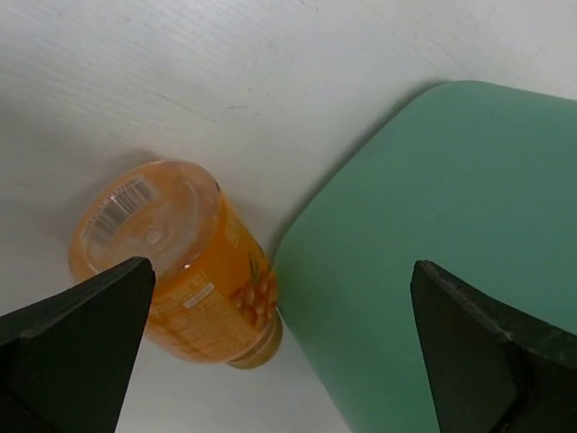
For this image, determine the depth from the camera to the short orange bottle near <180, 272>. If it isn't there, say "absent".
approximately 6.3 in
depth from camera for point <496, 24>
approximately 10.3 in
